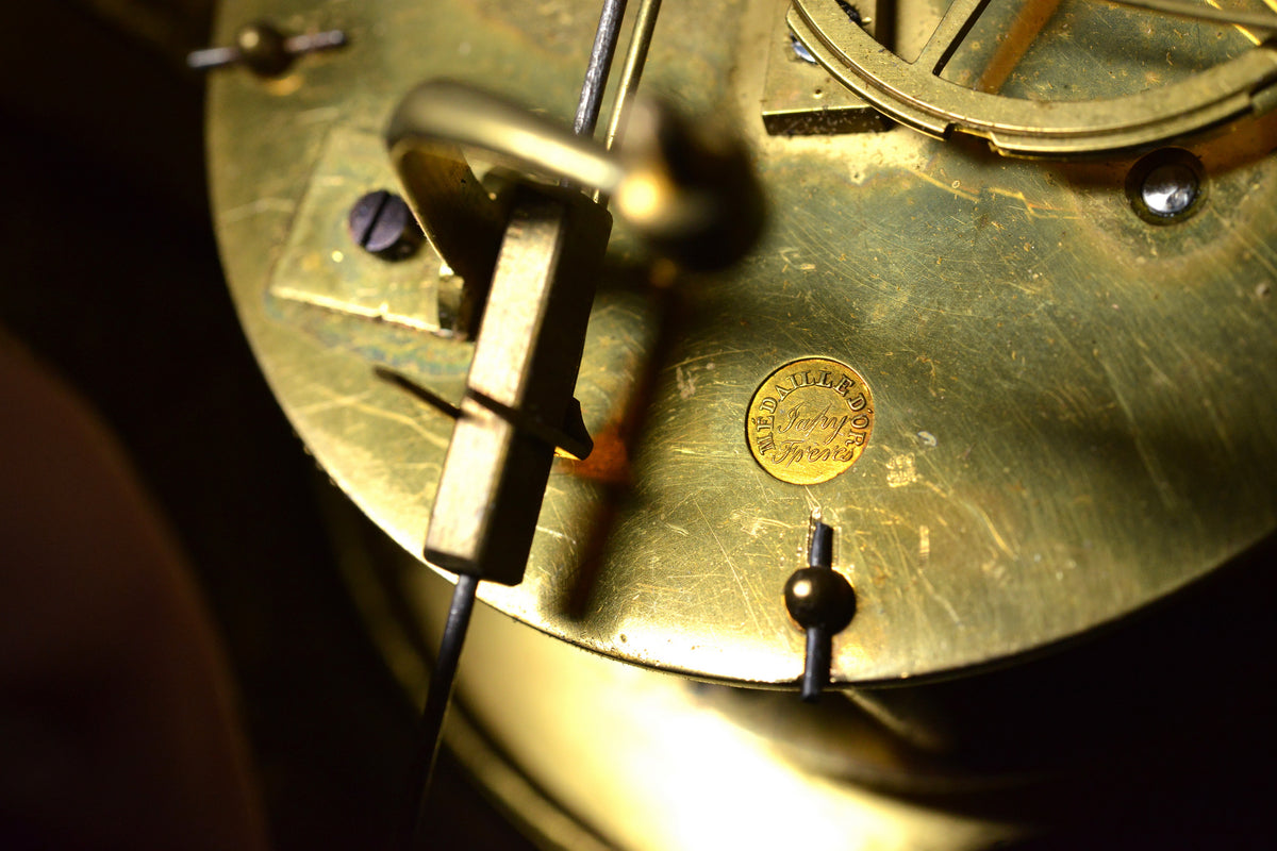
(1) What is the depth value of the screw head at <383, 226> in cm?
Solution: 10.7 centimeters.
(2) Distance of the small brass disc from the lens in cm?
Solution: 9.5 centimeters.
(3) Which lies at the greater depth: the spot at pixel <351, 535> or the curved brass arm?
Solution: The spot at pixel <351, 535>.
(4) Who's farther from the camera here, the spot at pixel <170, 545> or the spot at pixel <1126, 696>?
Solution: The spot at pixel <170, 545>.
